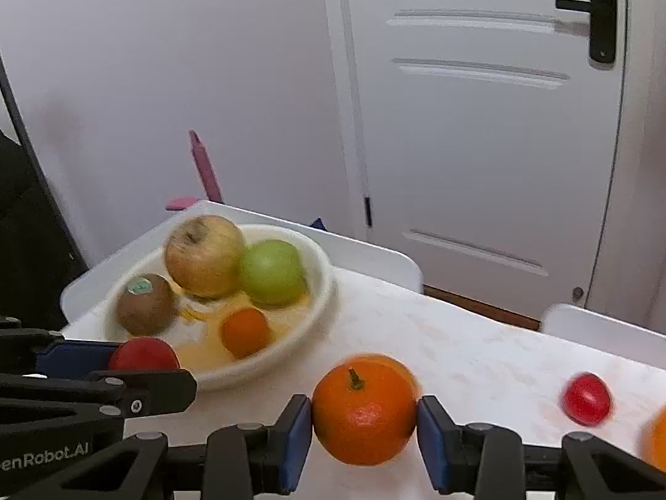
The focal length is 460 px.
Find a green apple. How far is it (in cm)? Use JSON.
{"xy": [270, 267], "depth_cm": 34.9}
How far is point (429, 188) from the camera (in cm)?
134.0
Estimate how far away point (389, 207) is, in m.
1.469
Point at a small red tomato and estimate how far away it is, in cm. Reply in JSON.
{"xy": [586, 401], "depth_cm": 25.2}
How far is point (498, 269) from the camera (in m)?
1.365
